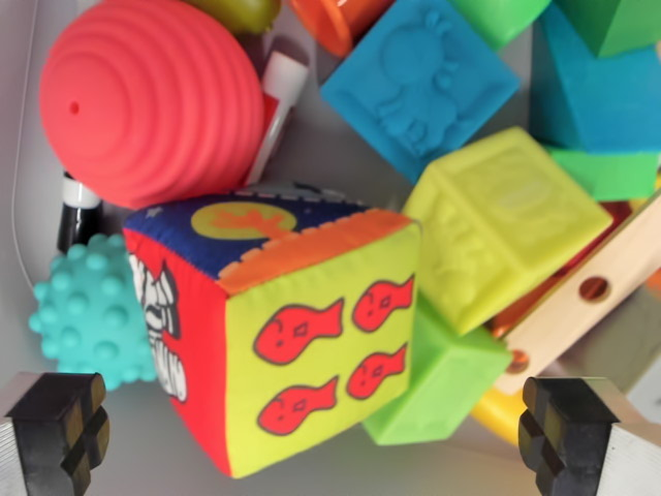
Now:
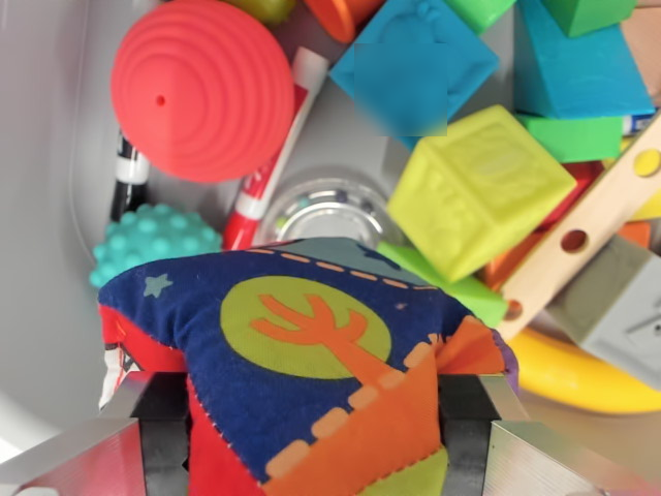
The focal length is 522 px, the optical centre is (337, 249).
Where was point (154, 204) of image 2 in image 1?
[108, 234]
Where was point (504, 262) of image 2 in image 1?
[513, 308]
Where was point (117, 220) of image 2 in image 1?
[64, 252]
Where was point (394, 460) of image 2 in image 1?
out of view
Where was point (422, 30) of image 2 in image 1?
[432, 43]
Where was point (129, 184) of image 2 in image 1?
[78, 208]
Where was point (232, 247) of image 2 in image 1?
hidden
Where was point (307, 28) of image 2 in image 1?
[294, 40]
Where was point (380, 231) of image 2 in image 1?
hidden
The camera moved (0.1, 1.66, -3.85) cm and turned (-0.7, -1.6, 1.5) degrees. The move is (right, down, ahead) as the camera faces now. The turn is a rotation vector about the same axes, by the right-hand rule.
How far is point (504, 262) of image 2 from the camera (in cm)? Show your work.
In image 1: (513, 308)
Lens distortion: small
With the camera's turn undone = (513, 308) rotated by (0.7, 1.6, -1.5) degrees = (531, 297)
Disparity in y = 297 - 262 = 35 px
Pixels from centre = 297 - 249 = 48 px
Depth = (focal length · move down - pixels from centre · move ahead) / disparity = (522 · 1.66 - 48 · (-3.85)) / 35 = (866.52 - (-184.8)) / 35 = 1051.32 / 35 = 30.0 cm
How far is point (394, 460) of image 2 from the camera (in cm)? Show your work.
In image 1: out of view, so can't triangulate
Depth by eye ≈ 8.9 cm
